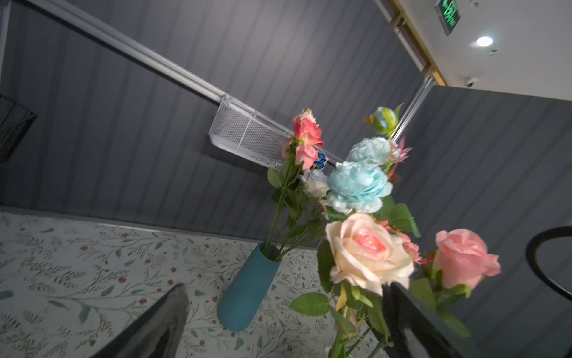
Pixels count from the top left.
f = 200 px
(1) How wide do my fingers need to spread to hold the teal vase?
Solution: 85 mm
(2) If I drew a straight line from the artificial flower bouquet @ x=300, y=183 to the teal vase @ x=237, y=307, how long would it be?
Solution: 324 mm
